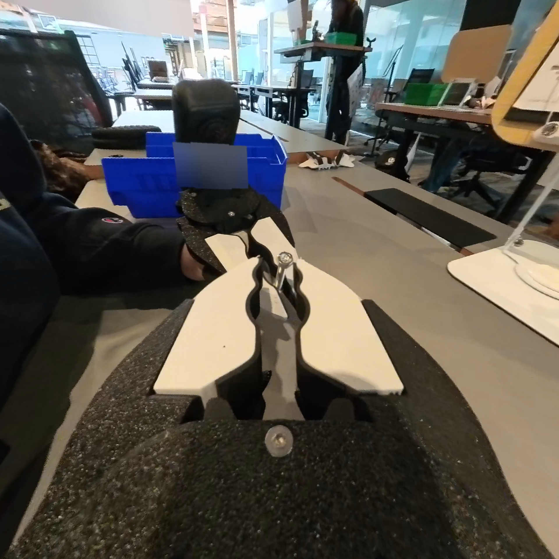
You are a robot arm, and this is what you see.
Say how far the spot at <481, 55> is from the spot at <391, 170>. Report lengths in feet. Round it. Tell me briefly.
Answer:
Roughly 3 feet.
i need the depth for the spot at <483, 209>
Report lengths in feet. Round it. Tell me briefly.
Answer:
About 7 feet from the camera.
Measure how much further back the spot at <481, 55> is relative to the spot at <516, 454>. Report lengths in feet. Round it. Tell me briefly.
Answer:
4 feet more distance.
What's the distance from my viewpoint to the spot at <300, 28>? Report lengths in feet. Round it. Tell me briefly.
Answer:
Approximately 9 feet.
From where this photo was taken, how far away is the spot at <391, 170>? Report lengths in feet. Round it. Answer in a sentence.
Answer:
I'd estimate 8 feet.
